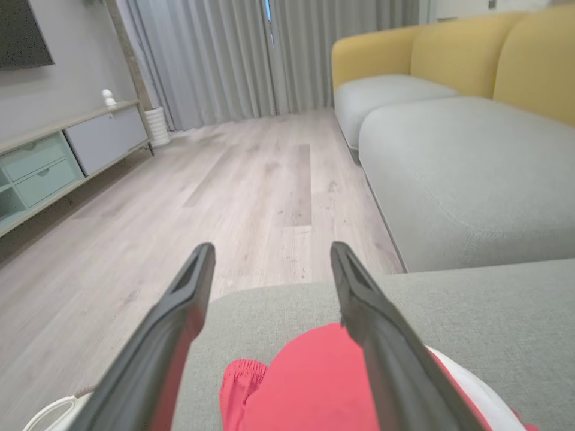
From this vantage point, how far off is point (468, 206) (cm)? 60 cm.
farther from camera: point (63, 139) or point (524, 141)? Point (63, 139).
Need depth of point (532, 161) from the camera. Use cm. 68 cm.
